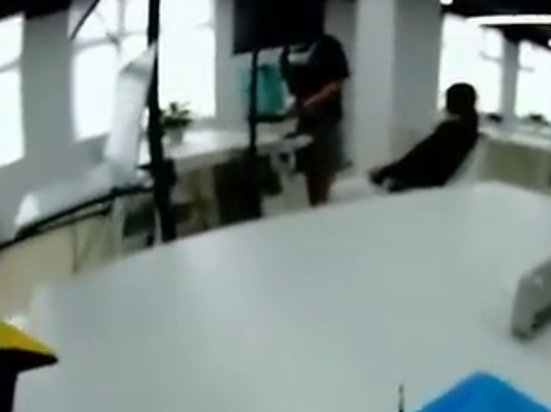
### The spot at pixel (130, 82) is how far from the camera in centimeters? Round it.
Approximately 77 centimeters.

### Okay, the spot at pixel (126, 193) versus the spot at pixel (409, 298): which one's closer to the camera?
The spot at pixel (409, 298), it seems.

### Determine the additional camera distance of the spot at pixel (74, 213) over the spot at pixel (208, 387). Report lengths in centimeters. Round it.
Something like 32 centimeters.

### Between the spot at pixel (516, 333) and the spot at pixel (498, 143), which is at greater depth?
Farther: the spot at pixel (498, 143)

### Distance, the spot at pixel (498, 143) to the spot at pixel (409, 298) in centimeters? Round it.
Roughly 324 centimeters.

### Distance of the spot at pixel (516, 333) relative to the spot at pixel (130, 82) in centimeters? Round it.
Just about 82 centimeters.

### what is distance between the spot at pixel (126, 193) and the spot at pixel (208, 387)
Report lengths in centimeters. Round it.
My estimate is 48 centimeters.

